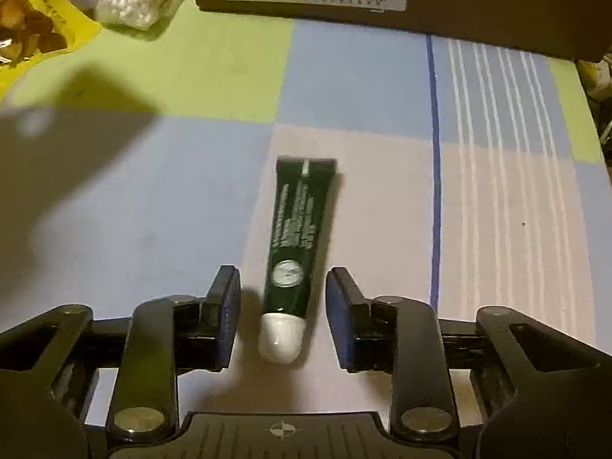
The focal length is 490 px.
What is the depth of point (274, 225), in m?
0.174
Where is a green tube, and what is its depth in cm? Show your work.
Position in the image: (297, 232)
Edge pixels: (268, 257), (319, 262)
Apparent span = sqrt((319 - 268)^2 + (262 - 257)^2) = 51 px
Actual span: about 1.7 cm
Distance from the camera = focal length * actual span / apparent span = 490 * 1.7 / 51 = 16.3 cm
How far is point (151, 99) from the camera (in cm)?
23.4
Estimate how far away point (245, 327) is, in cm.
16.7
